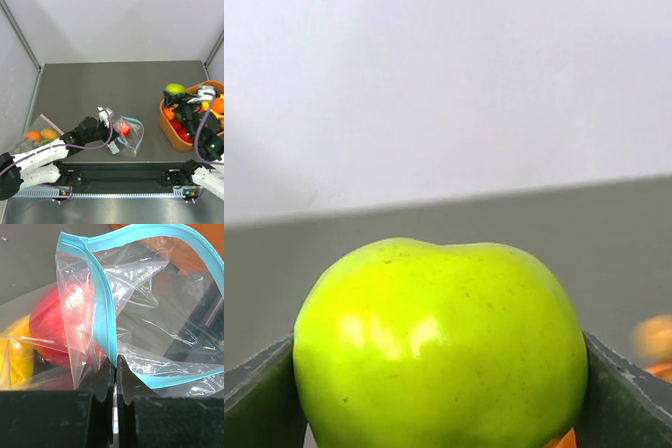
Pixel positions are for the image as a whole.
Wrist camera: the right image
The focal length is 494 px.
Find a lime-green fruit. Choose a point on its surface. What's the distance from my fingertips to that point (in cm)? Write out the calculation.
Where the fingertips would meet: at (442, 339), depth ≈ 14.9 cm
Lime-green fruit: at (436, 387), depth ≈ 9.9 cm
Ahead = object depth - fingertip depth = 9.9 - 14.9 = -5.0 cm
Right of the fingertips ≈ 0.0 cm
Down from the fingertips ≈ 0.3 cm
Distance = √(ahead² + right² + down²) = √((-5.0)² + 0.0² + 0.3²) = 5.0 cm
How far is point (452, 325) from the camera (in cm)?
10.2
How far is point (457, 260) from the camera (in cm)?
11.4
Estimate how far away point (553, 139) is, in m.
0.661
